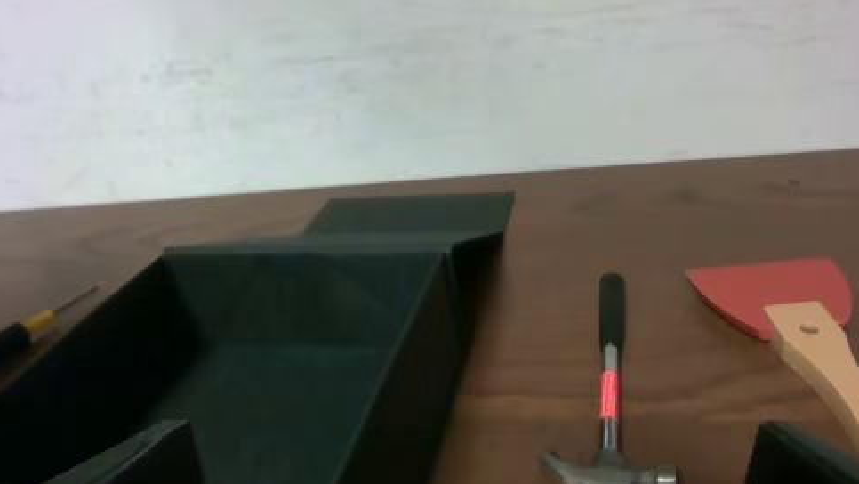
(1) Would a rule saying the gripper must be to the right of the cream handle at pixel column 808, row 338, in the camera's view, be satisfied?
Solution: no
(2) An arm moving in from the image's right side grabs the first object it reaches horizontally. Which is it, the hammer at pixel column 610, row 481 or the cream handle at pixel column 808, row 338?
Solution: the cream handle
